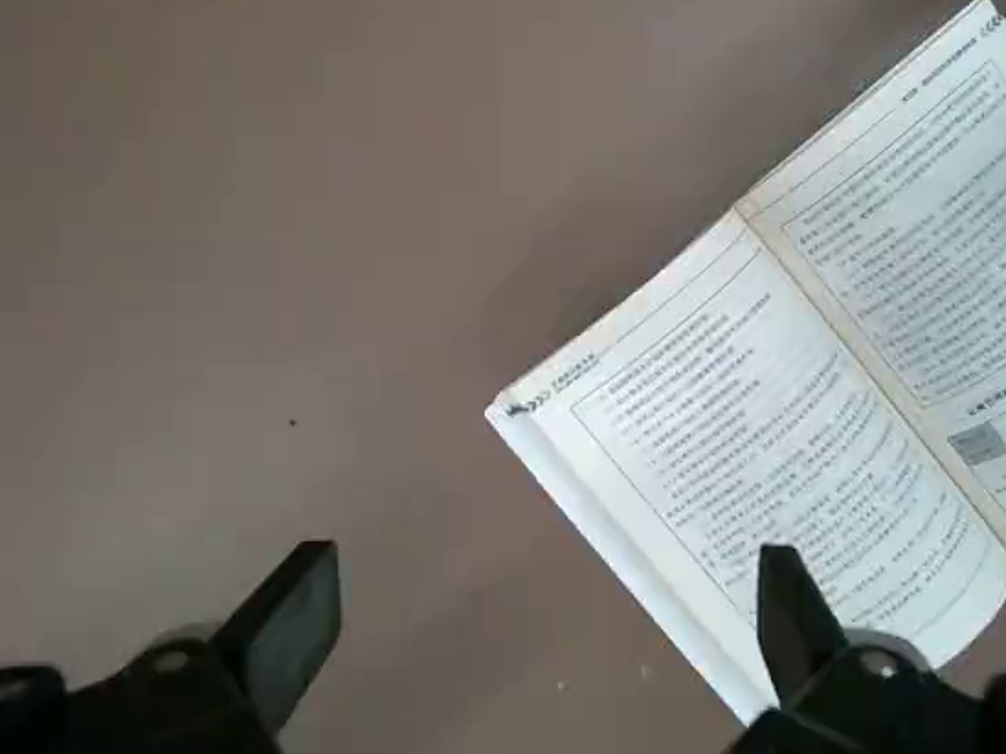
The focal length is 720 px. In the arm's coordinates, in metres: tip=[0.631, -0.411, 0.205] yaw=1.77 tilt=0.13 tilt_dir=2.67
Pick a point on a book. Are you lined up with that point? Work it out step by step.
Book: pixel (900, 373)
Spot straight below the gripper: (548, 422)
Offset right in the picture ≈ 0.175 m
Offset up in the picture ≈ 0.021 m
Picture right, in the arm's axes = (cos(yaw), sin(yaw)) = (cos(1.77), sin(1.77)) = (-0.198, 0.980)
Picture up, in the arm's axes = (-sin(yaw), cos(yaw)) = (-0.980, -0.198)
Move = offset right × picture right + offset up × picture up = 0.175 × (-0.198, 0.980) + 0.021 × (-0.980, -0.198) = (-0.055, 0.167) m
New position = tip + move = (0.631, -0.411) + (-0.055, 0.167) = (0.576, -0.244) m
Distance to move = √((-0.055)² + 0.167²) = 0.176 m
Lined up (within 0.02 m)? 0.176 ≥ 0.02, so no
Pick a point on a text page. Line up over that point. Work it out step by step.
Text page: pixel (957, 222)
Spot straight below the gripper: (548, 422)
Offset right in the picture ≈ 0.196 m
Offset up in the picture ≈ 0.094 m
Picture right, in the arm's axes = (cos(yaw), sin(yaw)) = (cos(1.77), sin(1.77)) = (-0.198, 0.980)
Picture up, in the arm's axes = (-sin(yaw), cos(yaw)) = (-0.980, -0.198)
Move = offset right × picture right + offset up × picture up = 0.196 × (-0.198, 0.980) + 0.094 × (-0.980, -0.198) = (-0.131, 0.173) m
New position = tip + move = (0.631, -0.411) + (-0.131, 0.173) = (0.500, -0.238) m
Distance to move = √((-0.131)² + 0.173²) = 0.217 m
Already lined up (within 0.02 m)? 0.217 ≥ 0.02, so no
